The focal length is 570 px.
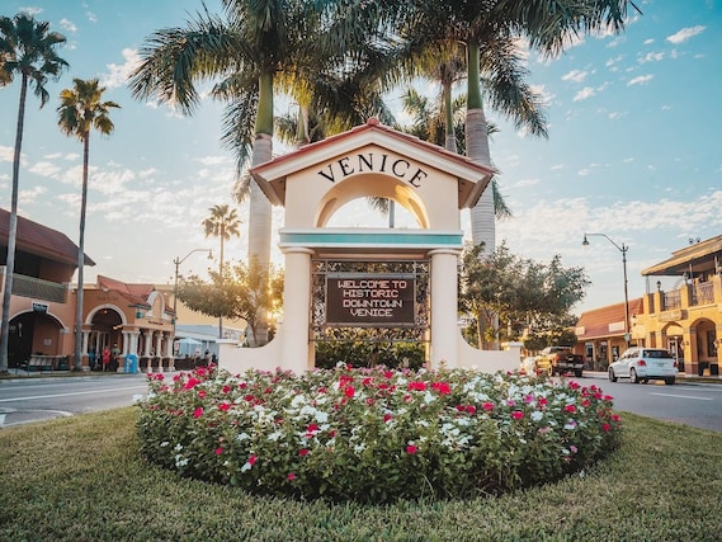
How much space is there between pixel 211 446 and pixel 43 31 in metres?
28.7

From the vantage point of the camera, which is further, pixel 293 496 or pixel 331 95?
pixel 331 95

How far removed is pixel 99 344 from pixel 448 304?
37.4 m

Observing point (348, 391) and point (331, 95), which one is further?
point (331, 95)

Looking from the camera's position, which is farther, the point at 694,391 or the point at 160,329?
the point at 160,329

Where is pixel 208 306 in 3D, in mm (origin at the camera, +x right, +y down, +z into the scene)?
(-3933, 920, 14783)

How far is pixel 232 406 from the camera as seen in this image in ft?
18.8

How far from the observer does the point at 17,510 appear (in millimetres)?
4386

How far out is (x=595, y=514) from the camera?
4214mm

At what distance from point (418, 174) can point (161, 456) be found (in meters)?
5.94

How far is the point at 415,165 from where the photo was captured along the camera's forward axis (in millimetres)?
9609

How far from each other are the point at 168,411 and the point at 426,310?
15.5 ft

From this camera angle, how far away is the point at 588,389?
7817 millimetres

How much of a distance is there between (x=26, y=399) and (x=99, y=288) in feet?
80.2

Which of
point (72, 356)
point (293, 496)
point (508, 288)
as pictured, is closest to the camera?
point (293, 496)

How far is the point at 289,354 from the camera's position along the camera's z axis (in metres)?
9.21

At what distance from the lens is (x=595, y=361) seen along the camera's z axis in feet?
158

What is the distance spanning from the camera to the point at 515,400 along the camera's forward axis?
5670 mm

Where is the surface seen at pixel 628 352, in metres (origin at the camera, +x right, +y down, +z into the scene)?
(13.16, 3.99, 27.45)

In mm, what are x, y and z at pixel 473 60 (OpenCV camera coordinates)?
(3293, -6135, 16407)

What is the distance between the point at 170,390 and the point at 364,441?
3.47 m

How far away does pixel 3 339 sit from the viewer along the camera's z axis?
2588cm

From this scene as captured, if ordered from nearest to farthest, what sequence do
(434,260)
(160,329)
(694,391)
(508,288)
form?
(434,260)
(508,288)
(694,391)
(160,329)
